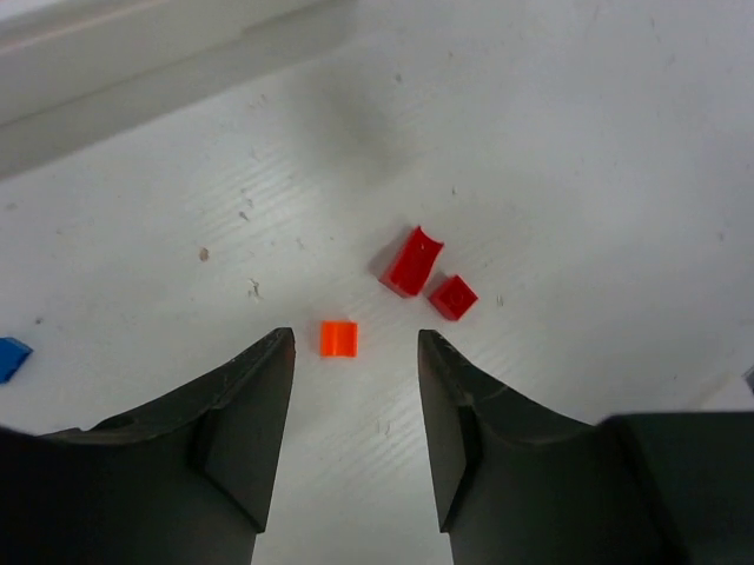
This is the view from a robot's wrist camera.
Suppose the loose blue brick at x=8, y=354 gets towed away from the small orange brick at x=338, y=338. Which side of the loose blue brick at x=8, y=354 is at the back, right or left?

right

If this photo is mirrored horizontally, which side of the loose blue brick at x=8, y=354 will the small orange brick at x=338, y=338 be on, right or left?

left

